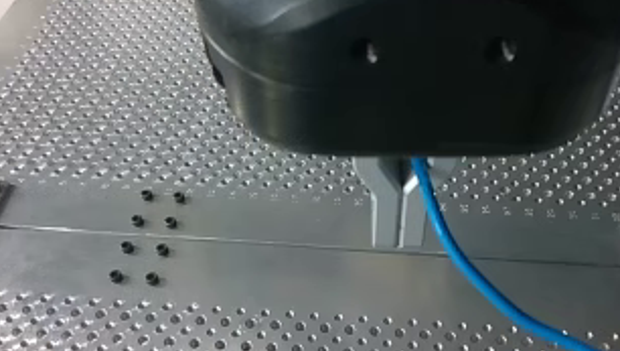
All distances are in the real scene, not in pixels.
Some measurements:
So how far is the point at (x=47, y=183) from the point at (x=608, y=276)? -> 0.516 m
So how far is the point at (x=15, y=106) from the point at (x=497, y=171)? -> 0.506 m
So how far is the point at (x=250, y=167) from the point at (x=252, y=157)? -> 0.013 m
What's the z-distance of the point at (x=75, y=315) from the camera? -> 0.507 m
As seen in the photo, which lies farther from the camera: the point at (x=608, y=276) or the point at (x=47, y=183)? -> The point at (x=47, y=183)
